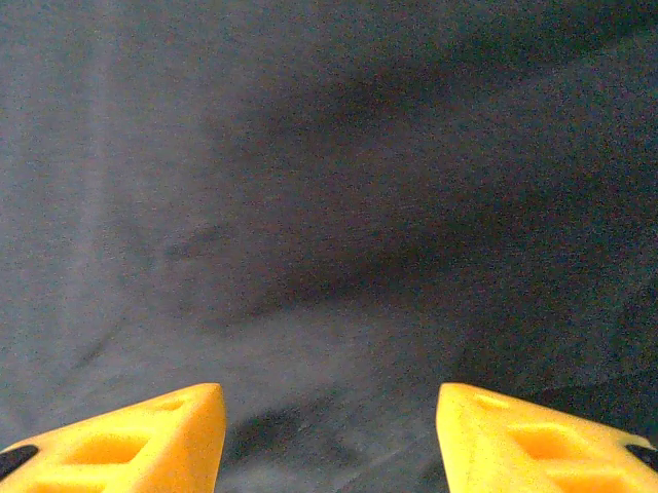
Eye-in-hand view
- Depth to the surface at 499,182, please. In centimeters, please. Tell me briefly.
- Somewhere near 9.1 centimeters.
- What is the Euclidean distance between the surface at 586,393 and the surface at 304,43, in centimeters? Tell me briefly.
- Around 10.9 centimeters.
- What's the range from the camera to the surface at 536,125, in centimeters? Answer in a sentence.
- It's about 8.6 centimeters away.
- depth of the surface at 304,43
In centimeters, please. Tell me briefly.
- Roughly 10.2 centimeters.
